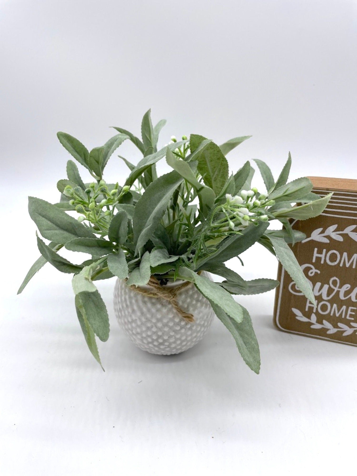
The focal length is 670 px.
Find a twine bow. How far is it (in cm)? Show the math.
Pixel: (166, 295)
Edges: (130, 286), (193, 319)
Size in pixels = √((193 − 130)² + (319 − 286)²) = 71 px
Physical size ≈ 6.9 cm
Distance = focal length × physical size ÷ size in pixels = 670 × 6.9 ÷ 71 = 65.1 cm
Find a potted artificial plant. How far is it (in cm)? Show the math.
Pixel: (168, 239)
Edges: (37, 239), (304, 236)
Size in pixels = √((304 − 37)² + (239 − 236)²) = 267 px
Physical size ≈ 25.1 cm
Distance = focal length × physical size ÷ size in pixels = 670 × 25.1 ÷ 267 = 63.0 cm
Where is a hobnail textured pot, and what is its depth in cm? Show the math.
Pixel: (161, 318)
Edges: (115, 312), (210, 324)
Size in pixels = √((210 − 115)² + (324 − 312)²) = 96 px
Physical size ≈ 9.5 cm
Distance = focal length × physical size ÷ size in pixels = 670 × 9.5 ÷ 96 = 66.3 cm
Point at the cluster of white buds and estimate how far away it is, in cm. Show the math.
Pixel: (247, 207)
Edges: (227, 215), (273, 200)
Size in pixels = √((273 − 227)² + (215 − 200)²) = 48 px
Physical size ≈ 4.3 cm
Distance = focal length × physical size ÷ size in pixels = 670 × 4.3 ÷ 48 = 60.0 cm
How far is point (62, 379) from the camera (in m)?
0.685
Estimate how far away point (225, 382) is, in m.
0.681
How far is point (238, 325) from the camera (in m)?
0.610
